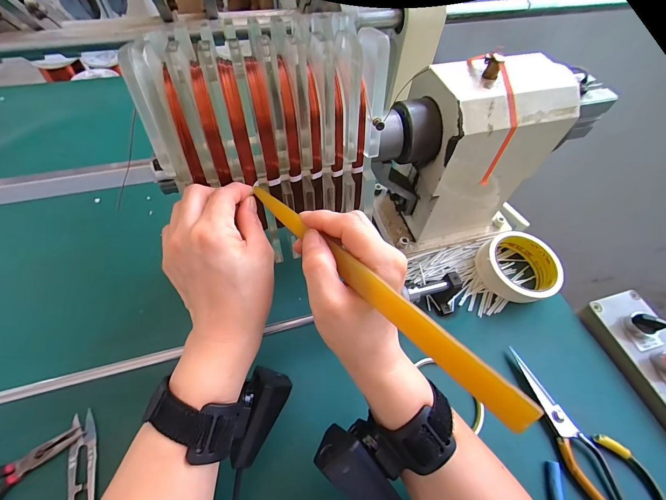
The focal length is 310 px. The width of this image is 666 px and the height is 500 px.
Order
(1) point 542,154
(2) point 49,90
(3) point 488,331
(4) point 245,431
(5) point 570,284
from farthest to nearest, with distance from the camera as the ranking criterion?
(5) point 570,284 > (2) point 49,90 > (3) point 488,331 > (1) point 542,154 > (4) point 245,431

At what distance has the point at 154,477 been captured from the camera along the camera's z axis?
18.2cm

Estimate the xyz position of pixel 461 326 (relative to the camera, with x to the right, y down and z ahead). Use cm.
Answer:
(15.9, 9.5, 38.2)

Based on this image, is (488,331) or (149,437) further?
(488,331)

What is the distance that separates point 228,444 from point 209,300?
0.314 ft

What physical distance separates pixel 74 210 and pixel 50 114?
0.926 ft

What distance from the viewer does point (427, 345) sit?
15.4cm

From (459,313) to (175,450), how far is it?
0.32 m

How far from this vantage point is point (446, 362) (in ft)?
0.49

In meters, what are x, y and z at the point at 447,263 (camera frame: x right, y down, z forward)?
(0.154, 0.018, 0.416)

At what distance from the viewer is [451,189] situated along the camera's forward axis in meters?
0.34

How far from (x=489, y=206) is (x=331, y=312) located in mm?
311

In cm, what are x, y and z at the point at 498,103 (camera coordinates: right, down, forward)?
(14.7, -13.0, 27.4)

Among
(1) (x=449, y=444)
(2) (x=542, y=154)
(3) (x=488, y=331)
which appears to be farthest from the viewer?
(3) (x=488, y=331)

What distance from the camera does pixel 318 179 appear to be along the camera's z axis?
275 millimetres

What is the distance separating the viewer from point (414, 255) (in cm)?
41.5

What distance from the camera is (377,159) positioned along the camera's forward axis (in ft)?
1.06

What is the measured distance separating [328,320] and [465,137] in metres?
0.21

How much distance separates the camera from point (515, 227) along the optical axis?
59.3 cm

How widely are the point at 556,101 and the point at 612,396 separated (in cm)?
33.7

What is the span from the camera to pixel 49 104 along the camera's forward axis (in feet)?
1.93

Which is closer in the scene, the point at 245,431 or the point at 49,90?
the point at 245,431
